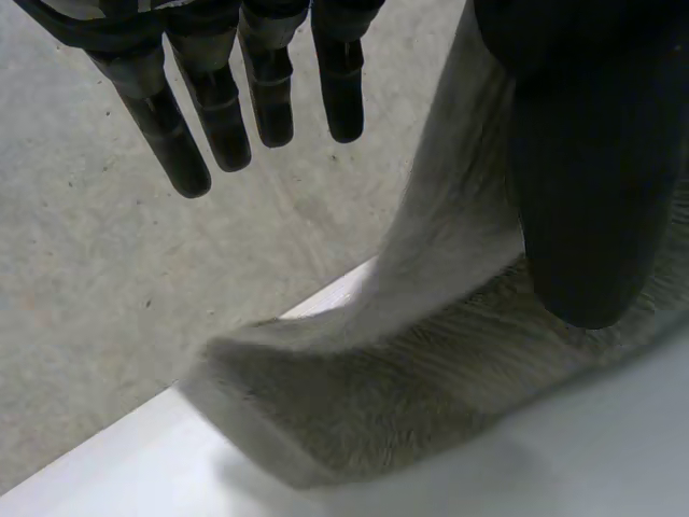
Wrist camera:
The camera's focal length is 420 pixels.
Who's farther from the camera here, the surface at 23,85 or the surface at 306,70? Looks like the surface at 306,70.
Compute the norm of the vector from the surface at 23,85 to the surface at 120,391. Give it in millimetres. Roughly 358 millimeters.
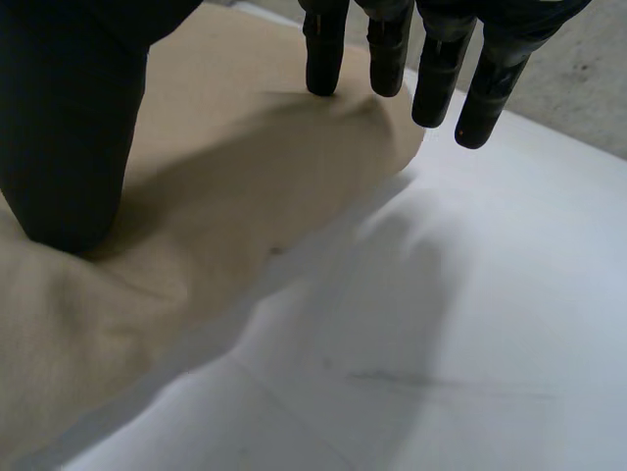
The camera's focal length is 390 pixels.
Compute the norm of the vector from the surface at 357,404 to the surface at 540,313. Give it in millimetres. Roughly 111 millimeters.
